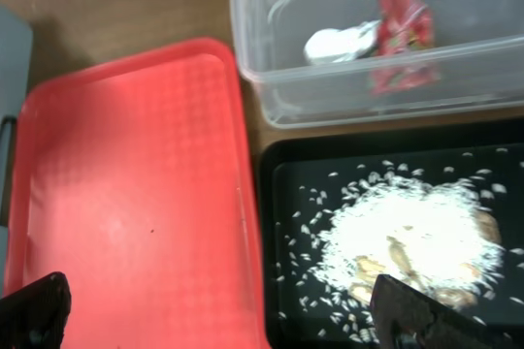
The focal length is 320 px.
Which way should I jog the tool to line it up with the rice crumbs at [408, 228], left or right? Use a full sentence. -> To grasp the rice crumbs at [408, 228], the jaws have to slide right.
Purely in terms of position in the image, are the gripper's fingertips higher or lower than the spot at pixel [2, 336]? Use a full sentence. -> The gripper's fingertips are higher in the image.
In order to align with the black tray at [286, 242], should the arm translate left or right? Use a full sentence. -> Relative to my fingers, the black tray at [286, 242] is on my right.
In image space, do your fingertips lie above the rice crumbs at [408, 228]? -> Nope.
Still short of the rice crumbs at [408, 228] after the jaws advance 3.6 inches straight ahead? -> yep
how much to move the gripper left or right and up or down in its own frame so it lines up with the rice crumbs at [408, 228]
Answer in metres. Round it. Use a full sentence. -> In the end effector's frame, pointing the fingers straight at the rice crumbs at [408, 228] calls for a shift of 0.17 metres to the right and 0.09 metres down.
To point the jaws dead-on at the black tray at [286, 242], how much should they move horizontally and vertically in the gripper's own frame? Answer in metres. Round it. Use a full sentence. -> Aligning the claw with the black tray at [286, 242] in the gripper frame takes 0.06 metres to the right and 0.12 metres down.
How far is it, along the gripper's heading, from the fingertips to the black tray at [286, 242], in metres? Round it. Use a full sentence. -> Counting only the direction the gripper points, the black tray at [286, 242] is ahead of the jaw tips by 0.18 metres.
